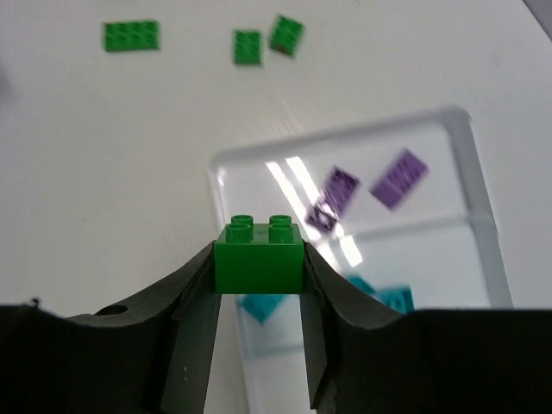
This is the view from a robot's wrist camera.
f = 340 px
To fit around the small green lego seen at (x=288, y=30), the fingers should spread 0.030m.
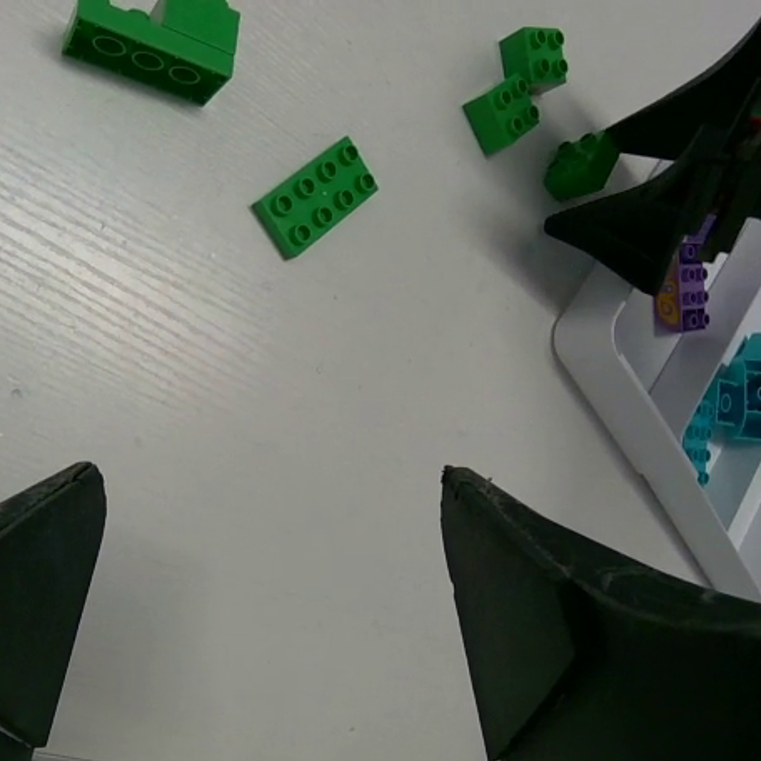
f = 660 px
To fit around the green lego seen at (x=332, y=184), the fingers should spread 0.031m.
